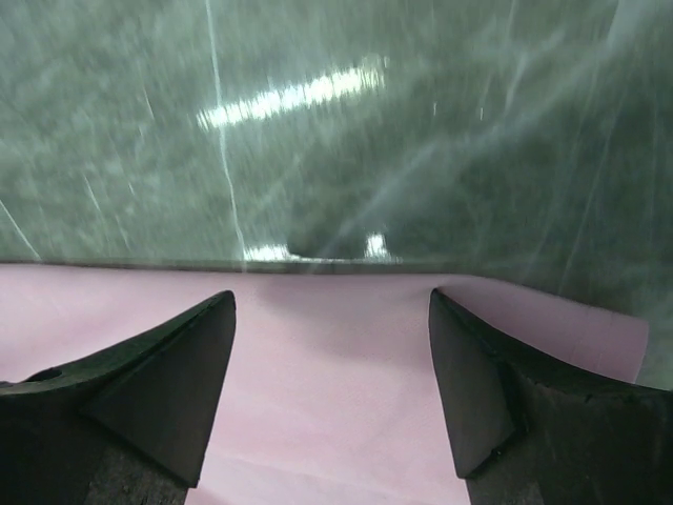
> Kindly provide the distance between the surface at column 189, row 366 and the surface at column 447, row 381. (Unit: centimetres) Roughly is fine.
7 centimetres
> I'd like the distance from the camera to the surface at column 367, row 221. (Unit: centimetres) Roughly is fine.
15 centimetres
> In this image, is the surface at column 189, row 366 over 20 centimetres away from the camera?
No
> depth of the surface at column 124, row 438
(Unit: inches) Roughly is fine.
3 inches
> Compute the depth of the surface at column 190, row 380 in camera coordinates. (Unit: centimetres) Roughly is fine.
11 centimetres
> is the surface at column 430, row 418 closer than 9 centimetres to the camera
No
